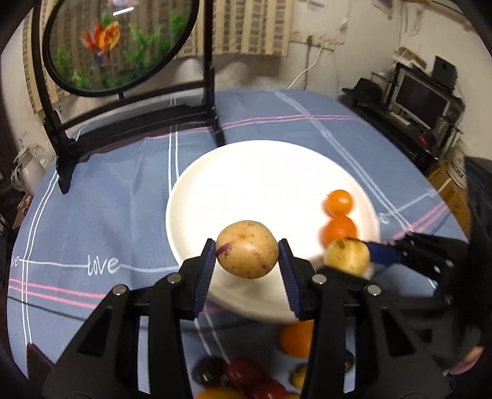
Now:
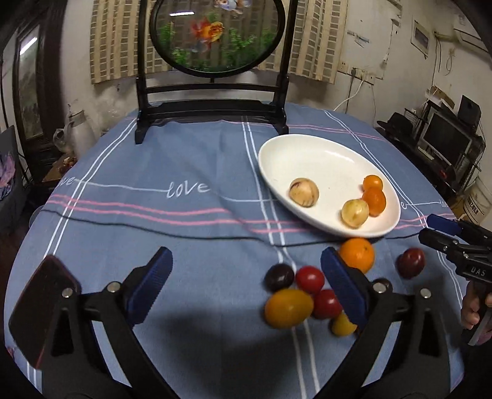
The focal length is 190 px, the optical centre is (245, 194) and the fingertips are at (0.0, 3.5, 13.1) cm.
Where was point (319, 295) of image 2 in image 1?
[256, 389]
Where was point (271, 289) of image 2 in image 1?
[201, 383]
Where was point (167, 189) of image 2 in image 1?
[87, 264]
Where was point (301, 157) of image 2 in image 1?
[236, 179]
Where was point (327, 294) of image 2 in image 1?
[267, 388]
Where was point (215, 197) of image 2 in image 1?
[126, 271]
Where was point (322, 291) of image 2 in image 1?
[260, 385]
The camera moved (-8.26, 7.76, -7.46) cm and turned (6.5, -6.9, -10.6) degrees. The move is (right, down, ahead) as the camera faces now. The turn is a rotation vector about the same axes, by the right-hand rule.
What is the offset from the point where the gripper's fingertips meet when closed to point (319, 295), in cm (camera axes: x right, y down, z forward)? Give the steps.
Match in image 1: (256, 389)
Lens distortion: too large to triangulate
Depth by eye ≈ 14.4 cm
Right of the camera ≈ 6.6 cm
Down from the camera ≈ 9.1 cm
Offset = (right, down, depth) − fingertips = (6.6, 9.1, 14.4) − (0.0, 3.5, 13.1) = (6.6, 5.6, 1.3) cm
Is that point where the fingertips would close? no
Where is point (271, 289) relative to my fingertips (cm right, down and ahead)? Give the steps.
Match in image 1: (201, 383)
Lens distortion: too large to triangulate
Depth by eye ≈ 15.7 cm
Right of the camera ≈ 2.4 cm
Down from the camera ≈ 8.8 cm
Offset = (right, down, depth) − fingertips = (2.4, 8.8, 15.7) − (0.0, 3.5, 13.1) = (2.4, 5.3, 2.6) cm
Is that point where the fingertips would close? no
